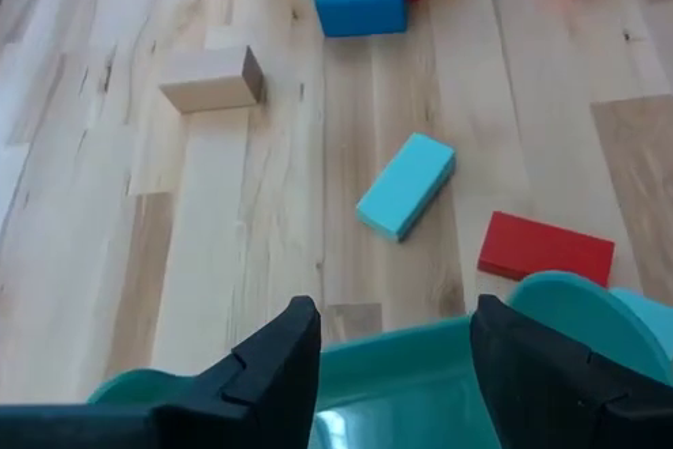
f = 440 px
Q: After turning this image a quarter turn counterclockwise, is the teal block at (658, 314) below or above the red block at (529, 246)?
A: Above
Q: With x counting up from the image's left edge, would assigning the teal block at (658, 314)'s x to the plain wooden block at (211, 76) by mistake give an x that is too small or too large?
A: Too large
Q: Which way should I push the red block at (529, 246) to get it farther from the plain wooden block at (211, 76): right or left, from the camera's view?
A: Right
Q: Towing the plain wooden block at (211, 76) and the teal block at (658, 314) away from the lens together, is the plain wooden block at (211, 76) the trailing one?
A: No
